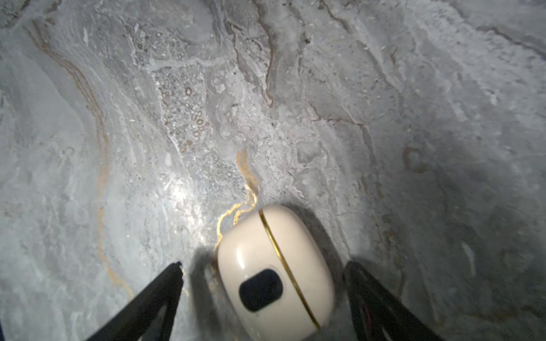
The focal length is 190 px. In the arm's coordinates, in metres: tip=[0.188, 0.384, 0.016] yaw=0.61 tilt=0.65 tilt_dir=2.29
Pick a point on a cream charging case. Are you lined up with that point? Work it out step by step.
Cream charging case: pixel (274, 271)
Spot straight below the gripper: (261, 274)
Offset right in the image ≈ 0.007 m
Offset up in the image ≈ 0.005 m
Image right, in the arm's axes = (cos(yaw), sin(yaw)) = (cos(0.61), sin(0.61)) = (0.820, 0.573)
Image up, in the arm's axes = (-sin(yaw), cos(yaw)) = (-0.573, 0.820)
Move = offset right × image right + offset up × image up = 0.007 × (0.820, 0.573) + 0.005 × (-0.573, 0.820) = (0.003, 0.008) m
Target = tip + move = (0.188, 0.384) + (0.003, 0.008) = (0.191, 0.392) m
Distance to move = √(0.003² + 0.008²) = 0.009 m
Lined up (within 0.02 m)? 0.009 < 0.02, so yes
